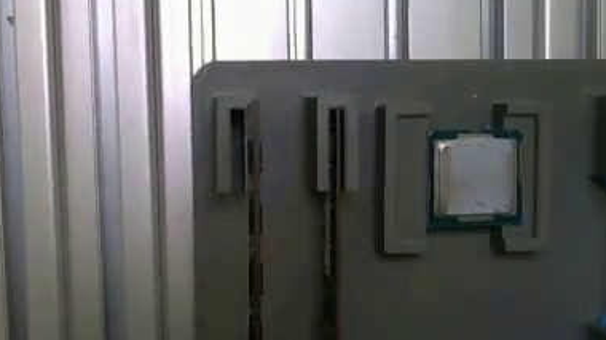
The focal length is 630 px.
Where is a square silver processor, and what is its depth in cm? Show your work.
Pixel: (472, 165)
Edge pixels: (434, 177), (517, 177)
Size in the image = 517 - 434 = 83 px
Real size ≈ 3.2 cm
Depth = focal length · real size / size in the image = 630 · 3.2 / 83 = 24.3 cm
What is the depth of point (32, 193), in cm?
25.3
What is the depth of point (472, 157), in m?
0.236
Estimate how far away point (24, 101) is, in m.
0.251
